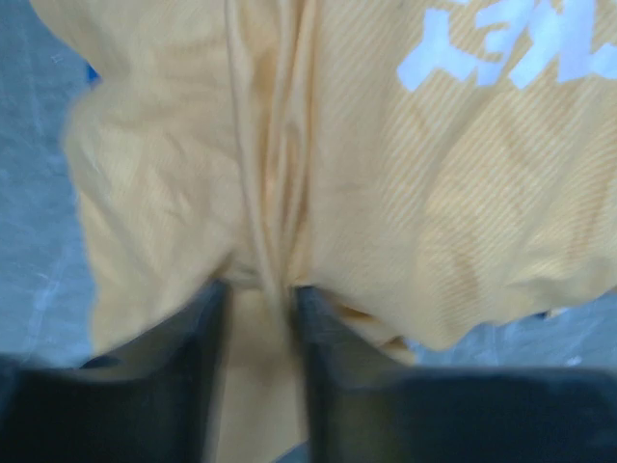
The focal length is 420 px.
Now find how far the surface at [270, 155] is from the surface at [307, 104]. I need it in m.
approx. 0.019 meters
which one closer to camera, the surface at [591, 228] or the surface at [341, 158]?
the surface at [341, 158]
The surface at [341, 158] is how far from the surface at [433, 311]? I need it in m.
approx. 0.065 meters
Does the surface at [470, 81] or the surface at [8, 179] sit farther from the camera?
the surface at [8, 179]
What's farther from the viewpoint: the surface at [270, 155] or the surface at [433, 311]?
the surface at [433, 311]
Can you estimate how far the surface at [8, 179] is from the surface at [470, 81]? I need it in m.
approx. 0.336 meters
